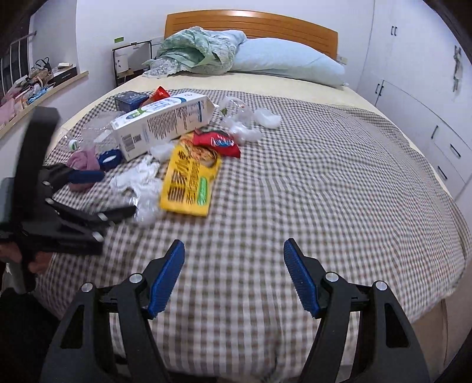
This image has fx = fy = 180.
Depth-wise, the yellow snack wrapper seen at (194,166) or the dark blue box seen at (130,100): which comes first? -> The yellow snack wrapper.
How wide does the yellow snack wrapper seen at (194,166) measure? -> ~6.5 cm.
